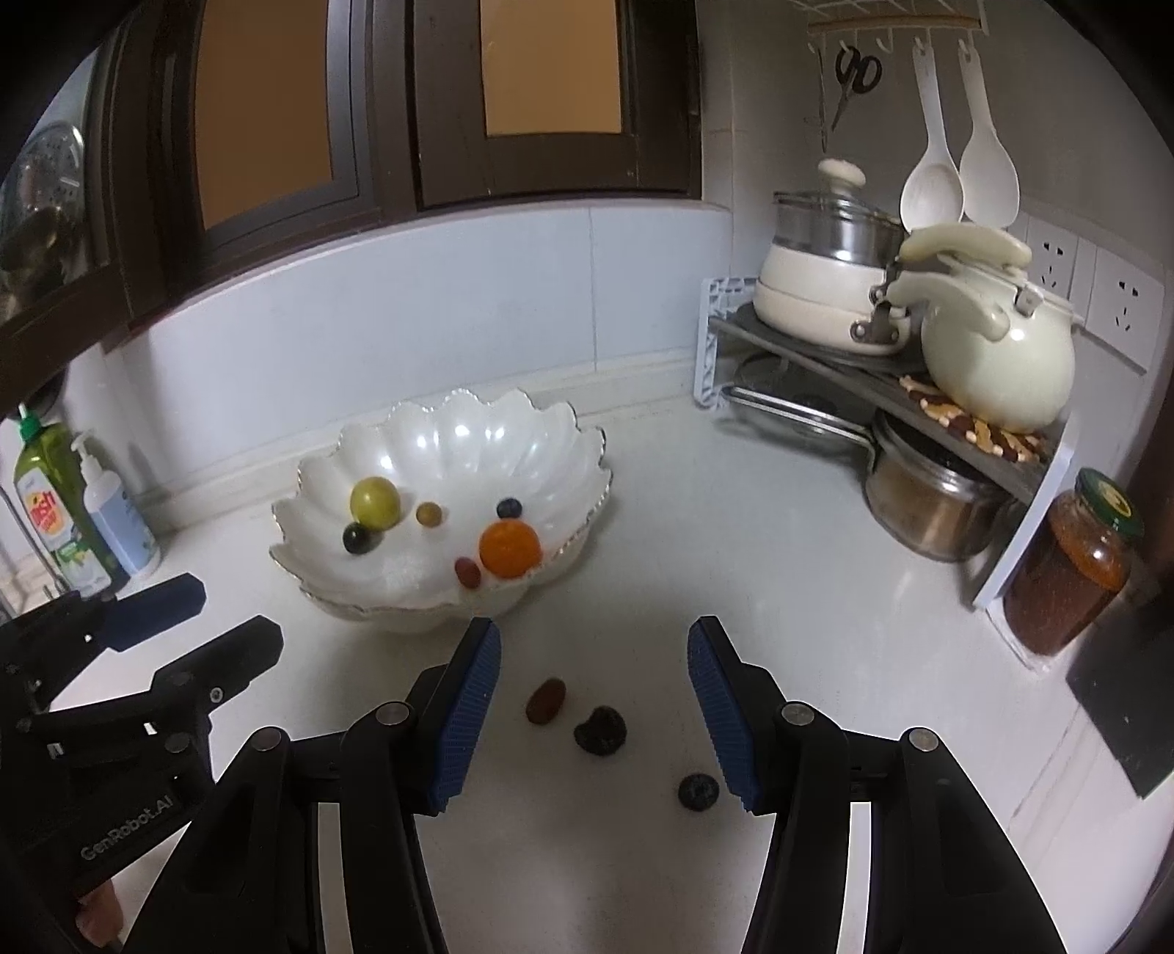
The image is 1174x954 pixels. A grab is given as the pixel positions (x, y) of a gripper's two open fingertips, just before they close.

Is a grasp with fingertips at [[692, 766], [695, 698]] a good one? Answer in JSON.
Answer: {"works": false, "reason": "misses"}

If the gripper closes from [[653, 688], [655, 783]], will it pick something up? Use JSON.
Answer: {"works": false, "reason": "misses"}

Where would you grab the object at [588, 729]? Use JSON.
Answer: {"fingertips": [[557, 739], [644, 735]]}

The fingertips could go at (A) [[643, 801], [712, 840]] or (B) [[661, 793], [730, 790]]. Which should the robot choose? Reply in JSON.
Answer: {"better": "B", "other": "misses"}

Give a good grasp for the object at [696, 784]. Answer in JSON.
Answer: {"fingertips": [[663, 774], [731, 812]]}

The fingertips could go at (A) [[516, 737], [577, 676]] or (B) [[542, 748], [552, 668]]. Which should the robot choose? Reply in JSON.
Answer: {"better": "A", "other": "blocked"}

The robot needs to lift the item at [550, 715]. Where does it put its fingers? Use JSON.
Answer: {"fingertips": [[503, 741], [586, 670]]}

